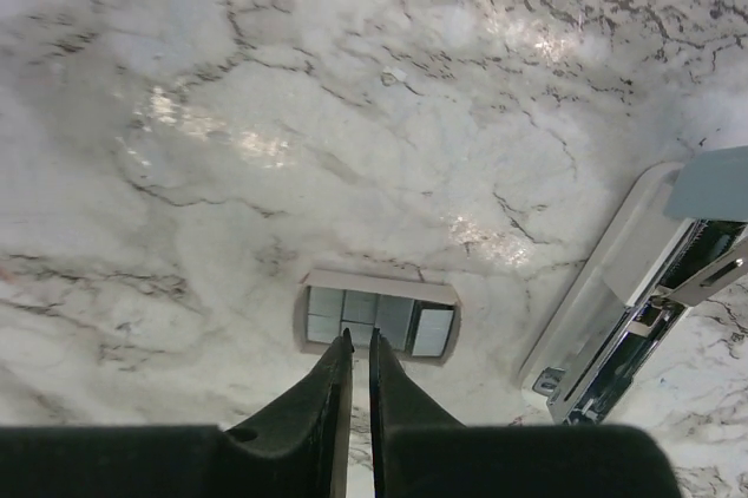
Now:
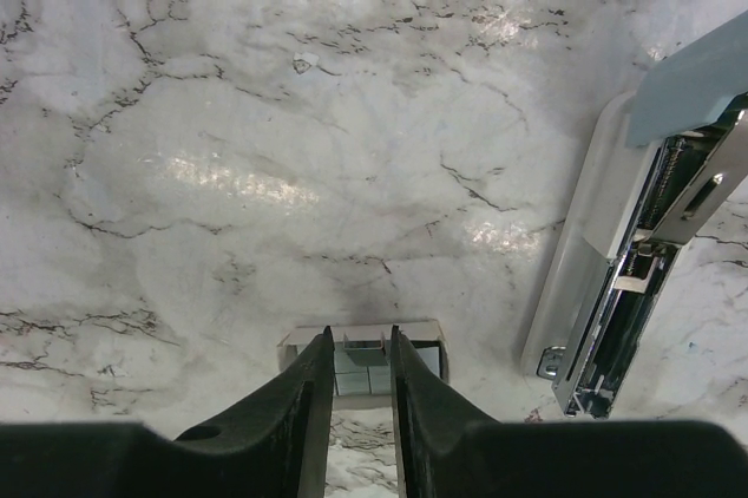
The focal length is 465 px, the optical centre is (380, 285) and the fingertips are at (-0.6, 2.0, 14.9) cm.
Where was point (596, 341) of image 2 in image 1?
[598, 371]
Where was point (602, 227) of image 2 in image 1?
[624, 276]
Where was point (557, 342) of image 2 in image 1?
[557, 364]
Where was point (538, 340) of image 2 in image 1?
[541, 360]
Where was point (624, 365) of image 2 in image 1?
[614, 393]
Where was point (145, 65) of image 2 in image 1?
[236, 46]
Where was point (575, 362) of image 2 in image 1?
[576, 386]
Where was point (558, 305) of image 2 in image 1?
[566, 332]
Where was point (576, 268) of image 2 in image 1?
[589, 304]
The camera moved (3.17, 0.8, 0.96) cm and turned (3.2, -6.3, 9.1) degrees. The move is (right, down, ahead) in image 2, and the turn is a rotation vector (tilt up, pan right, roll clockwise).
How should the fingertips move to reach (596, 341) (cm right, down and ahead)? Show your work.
In image 1: (598, 371)
Lens distortion: small
Corrected for the turn = (598, 371) rotated by (-3.2, 6.3, -9.1) degrees = (681, 362)
Disparity in x = 681 - 596 = 85 px
Pixels from centre = 681 - 380 = 301 px
Depth = (focal length * move right - pixels from centre * move ahead) / disparity = (465 * 3.17 - 301 * 0.96) / 85 = (1474.05 - 288.96) / 85 = 1185.09 / 85 = 13.9 cm
Right of the camera = (x - centre x) * depth / focal length = (596 - 380) * 13.9 / 465 = 6.5 cm
Down from the camera = (y - centre y) * depth / focal length = (341 - 285) * 13.9 / 465 = 1.7 cm
From the fingertips = (right, down, depth) - fingertips = (6.5, 1.7, 13.9) - (-0.6, 2.0, 14.9) = (7.1, -0.3, -1.0) cm
Between the fingers? no
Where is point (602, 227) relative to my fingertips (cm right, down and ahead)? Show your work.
In image 1: (624, 276)
Lens distortion: small
Corrected for the turn = (624, 276) rotated by (-3.2, 6.3, -9.1) degrees = (690, 257)
Disparity in x = 690 - 602 = 88 px
Pixels from centre = 690 - 380 = 310 px
Depth = (focal length * move right - pixels from centre * move ahead) / disparity = (465 * 3.17 - 310 * 0.96) / 88 = (1474.05 - 297.6) / 88 = 1176.45 / 88 = 13.4 cm
Right of the camera = (x - centre x) * depth / focal length = (602 - 380) * 13.4 / 465 = 6.4 cm
Down from the camera = (y - centre y) * depth / focal length = (227 - 285) * 13.4 / 465 = -1.7 cm
From the fingertips = (right, down, depth) - fingertips = (6.4, -1.7, 13.4) - (-0.6, 2.0, 14.9) = (7.0, -3.7, -1.5) cm
Between the fingers? no
